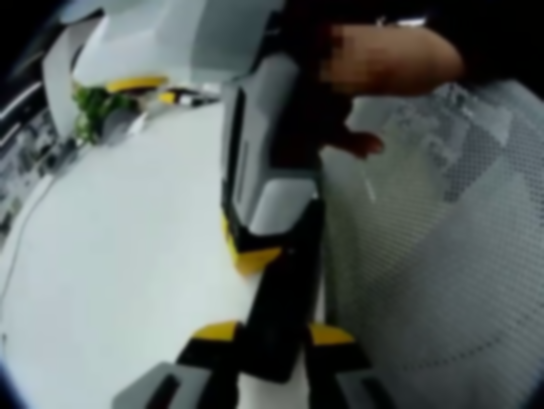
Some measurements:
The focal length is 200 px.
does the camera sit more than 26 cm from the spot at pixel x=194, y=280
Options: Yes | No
No
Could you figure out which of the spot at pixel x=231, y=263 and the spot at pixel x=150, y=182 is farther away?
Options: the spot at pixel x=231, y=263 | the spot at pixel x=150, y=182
the spot at pixel x=150, y=182
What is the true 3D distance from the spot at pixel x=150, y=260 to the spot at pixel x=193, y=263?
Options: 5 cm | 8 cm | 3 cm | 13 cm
5 cm
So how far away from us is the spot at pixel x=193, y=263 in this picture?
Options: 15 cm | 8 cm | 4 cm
15 cm
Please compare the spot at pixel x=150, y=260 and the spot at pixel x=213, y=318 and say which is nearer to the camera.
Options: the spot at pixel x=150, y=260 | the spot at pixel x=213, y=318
the spot at pixel x=213, y=318
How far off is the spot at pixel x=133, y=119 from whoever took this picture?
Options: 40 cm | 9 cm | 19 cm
40 cm
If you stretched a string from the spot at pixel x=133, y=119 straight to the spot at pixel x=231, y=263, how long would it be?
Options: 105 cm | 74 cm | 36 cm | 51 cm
51 cm
